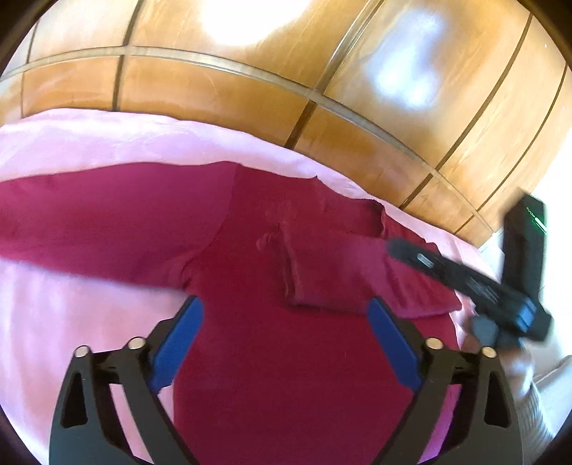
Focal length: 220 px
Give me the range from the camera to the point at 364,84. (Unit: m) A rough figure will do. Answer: Roughly 0.35 m from the viewpoint.
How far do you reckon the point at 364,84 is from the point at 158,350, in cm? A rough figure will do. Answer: I'd say 50 cm.
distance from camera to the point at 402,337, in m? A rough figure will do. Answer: 0.08 m, roughly.
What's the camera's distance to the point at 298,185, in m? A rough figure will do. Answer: The depth is 0.32 m.
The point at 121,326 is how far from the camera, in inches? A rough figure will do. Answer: That's 5 in.
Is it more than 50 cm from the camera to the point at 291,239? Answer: no
